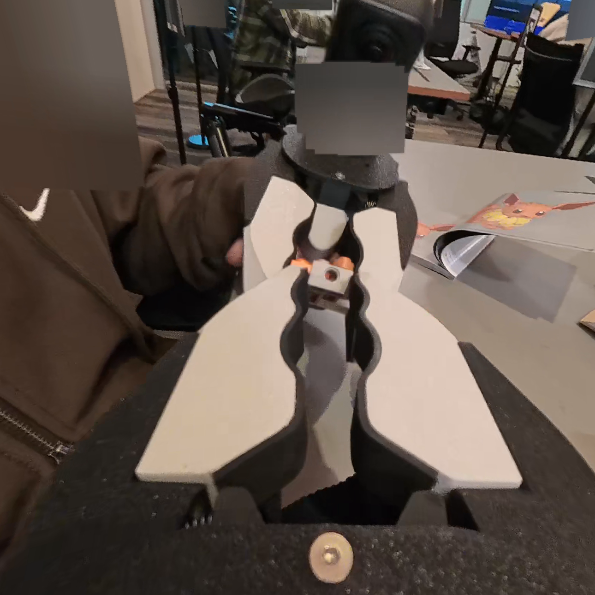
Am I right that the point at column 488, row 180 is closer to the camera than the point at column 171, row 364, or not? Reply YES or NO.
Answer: NO
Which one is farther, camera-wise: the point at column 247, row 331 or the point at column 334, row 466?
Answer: That's the point at column 334, row 466.
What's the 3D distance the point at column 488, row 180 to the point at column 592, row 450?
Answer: Estimated: 48.0 centimeters.
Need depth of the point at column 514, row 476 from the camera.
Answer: Its depth is about 6.1 centimeters.
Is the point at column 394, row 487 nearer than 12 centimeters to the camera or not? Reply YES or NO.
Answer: YES
